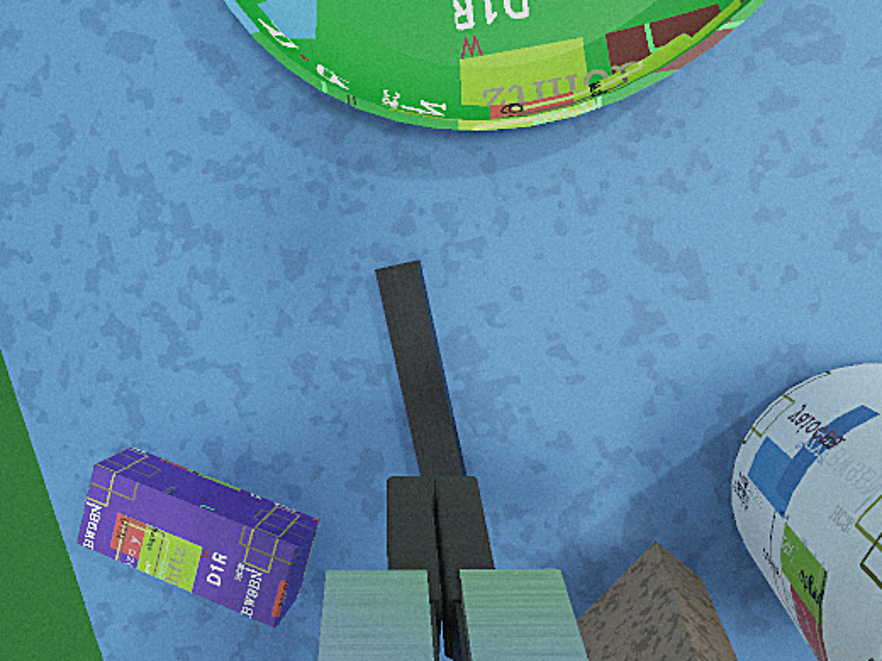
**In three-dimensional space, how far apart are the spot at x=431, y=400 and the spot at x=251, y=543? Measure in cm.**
7.2

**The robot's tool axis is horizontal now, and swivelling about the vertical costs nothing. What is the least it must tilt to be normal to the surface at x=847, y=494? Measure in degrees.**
0

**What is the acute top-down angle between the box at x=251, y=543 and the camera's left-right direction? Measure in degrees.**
17

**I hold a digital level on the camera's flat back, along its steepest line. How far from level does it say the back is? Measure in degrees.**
12

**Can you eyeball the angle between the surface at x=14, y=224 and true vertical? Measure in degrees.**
90

